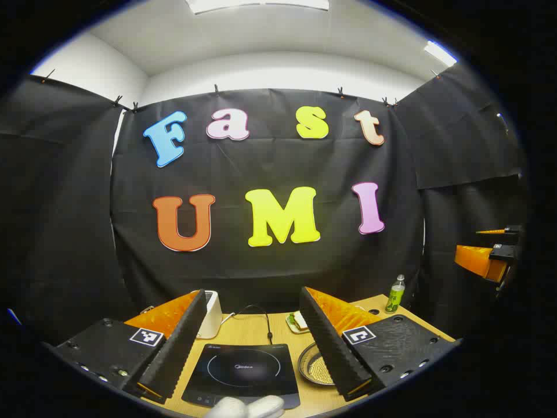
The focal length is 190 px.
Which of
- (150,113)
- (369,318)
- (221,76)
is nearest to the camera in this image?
(369,318)

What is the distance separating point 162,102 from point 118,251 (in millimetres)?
980

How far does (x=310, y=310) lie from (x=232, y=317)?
0.732 metres

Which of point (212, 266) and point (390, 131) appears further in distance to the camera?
point (390, 131)

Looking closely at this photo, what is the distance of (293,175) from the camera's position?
33.65 inches

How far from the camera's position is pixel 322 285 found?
0.822m

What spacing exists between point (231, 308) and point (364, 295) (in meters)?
0.707

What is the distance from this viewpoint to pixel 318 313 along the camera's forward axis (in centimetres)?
10.2

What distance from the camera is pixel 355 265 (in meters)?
0.851

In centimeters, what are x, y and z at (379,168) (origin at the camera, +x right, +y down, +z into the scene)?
(56.3, -25.5, 89.8)

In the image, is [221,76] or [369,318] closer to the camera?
[369,318]

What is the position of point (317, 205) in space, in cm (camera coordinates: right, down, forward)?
(18.5, -2.0, 85.7)

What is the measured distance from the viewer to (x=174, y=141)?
77.3 cm

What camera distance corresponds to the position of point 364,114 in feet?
3.020

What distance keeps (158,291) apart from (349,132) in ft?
4.574

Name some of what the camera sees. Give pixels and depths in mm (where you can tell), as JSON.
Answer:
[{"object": "black induction cooktop", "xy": [241, 371]}, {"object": "green bottle", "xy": [395, 293], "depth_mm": 552}, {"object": "pot", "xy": [314, 366]}]

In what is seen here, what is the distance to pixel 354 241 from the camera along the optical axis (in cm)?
85.8

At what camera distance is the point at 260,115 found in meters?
0.845
